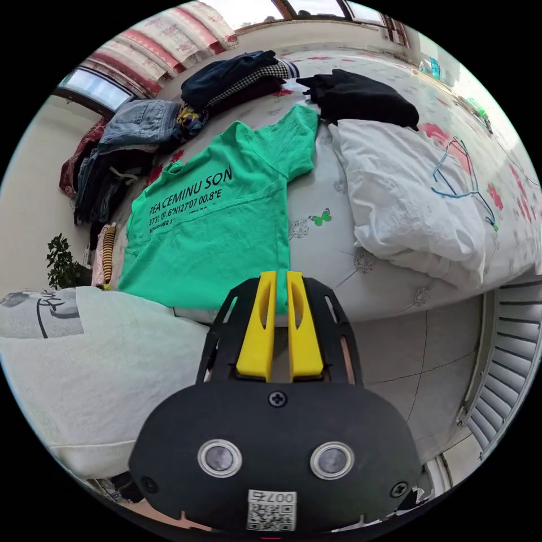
- the spot at pixel (241, 154) camera range: 31.9 cm.
- depth to the spot at pixel (387, 204): 16.2 cm.
- the spot at pixel (341, 288) camera range: 23.5 cm.
- the spot at pixel (181, 272) depth from viewpoint: 34.4 cm.
- distance from camera to the spot at pixel (362, 169): 17.6 cm.
- real distance the spot at pixel (181, 272) to the spot at pixel (387, 204): 41.7 cm.
- the spot at pixel (267, 172) z-depth: 29.6 cm.
- the spot at pixel (350, 209) depth (from camera): 24.2 cm.
